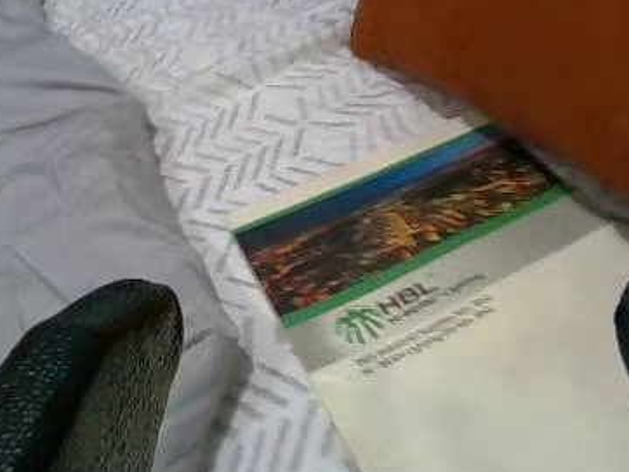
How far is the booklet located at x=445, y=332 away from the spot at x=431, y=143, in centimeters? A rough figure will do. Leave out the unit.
16
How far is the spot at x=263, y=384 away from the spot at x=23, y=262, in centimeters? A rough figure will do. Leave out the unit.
18
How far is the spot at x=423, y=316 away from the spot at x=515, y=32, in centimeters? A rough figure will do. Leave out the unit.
18
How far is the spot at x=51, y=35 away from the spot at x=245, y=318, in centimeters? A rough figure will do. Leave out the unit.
40
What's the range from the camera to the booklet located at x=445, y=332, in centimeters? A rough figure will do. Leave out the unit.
38
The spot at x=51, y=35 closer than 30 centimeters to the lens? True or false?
false
